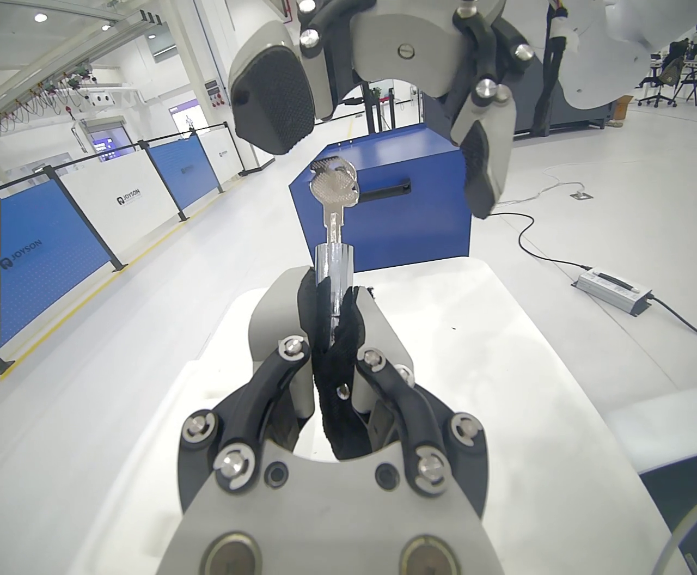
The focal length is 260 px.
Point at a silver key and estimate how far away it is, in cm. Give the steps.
Location: (335, 180)
Opposite edges: (321, 202), (358, 195)
Span in pixels = √((358 − 321)² + (202 − 195)²) = 38 px
Real span ≈ 1.9 cm
Depth = focal length × real span / span in pixels = 260 × 1.9 / 38 = 13.0 cm
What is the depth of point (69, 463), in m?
1.04
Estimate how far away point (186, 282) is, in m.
2.26
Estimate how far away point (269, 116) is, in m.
0.13
